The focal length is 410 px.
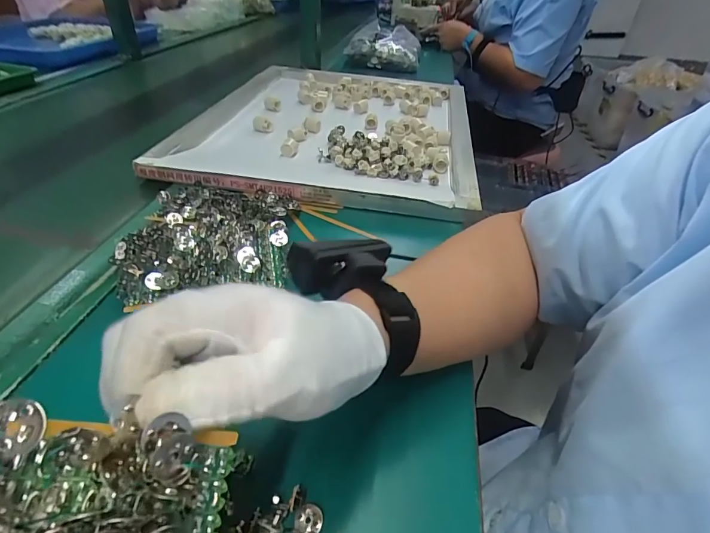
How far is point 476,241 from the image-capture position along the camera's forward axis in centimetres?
32.3

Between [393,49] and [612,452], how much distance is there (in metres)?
1.03

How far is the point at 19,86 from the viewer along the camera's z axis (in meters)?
0.78

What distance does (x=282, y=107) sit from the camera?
726mm

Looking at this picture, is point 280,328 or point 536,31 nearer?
point 280,328

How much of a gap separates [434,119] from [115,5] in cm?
74.7

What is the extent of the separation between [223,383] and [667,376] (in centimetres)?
18.8

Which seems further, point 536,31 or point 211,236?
point 536,31

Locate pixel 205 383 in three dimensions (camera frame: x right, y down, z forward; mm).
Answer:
(-52, 41, 142)

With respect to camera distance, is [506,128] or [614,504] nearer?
[614,504]

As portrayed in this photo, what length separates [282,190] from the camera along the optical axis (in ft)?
1.57

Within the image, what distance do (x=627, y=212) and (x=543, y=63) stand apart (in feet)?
3.78

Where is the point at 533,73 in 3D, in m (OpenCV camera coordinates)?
(0.534, -0.579, 1.222)

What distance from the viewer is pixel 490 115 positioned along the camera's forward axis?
137.3 cm

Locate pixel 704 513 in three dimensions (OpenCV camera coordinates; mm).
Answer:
(132, 93, 154)

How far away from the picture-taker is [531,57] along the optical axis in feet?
3.81

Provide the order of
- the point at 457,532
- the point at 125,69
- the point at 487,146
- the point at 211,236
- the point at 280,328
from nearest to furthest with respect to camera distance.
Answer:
1. the point at 280,328
2. the point at 211,236
3. the point at 457,532
4. the point at 125,69
5. the point at 487,146

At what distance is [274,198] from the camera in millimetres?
470

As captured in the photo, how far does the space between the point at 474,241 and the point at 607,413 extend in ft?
0.52

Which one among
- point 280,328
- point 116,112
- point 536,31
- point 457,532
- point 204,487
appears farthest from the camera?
point 536,31

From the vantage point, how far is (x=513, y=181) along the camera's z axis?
4.009ft

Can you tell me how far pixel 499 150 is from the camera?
1.38m

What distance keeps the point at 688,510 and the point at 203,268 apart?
323 millimetres
